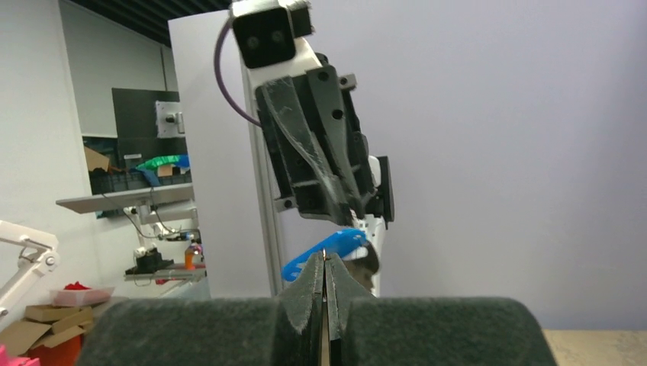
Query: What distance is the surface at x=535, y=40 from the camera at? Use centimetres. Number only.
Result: 67
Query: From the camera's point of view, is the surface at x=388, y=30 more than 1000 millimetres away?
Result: no
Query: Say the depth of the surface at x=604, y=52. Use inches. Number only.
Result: 25
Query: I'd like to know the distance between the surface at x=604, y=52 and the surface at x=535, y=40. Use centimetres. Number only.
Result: 13
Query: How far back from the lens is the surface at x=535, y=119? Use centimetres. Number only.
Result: 68
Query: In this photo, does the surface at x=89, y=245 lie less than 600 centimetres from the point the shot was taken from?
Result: yes
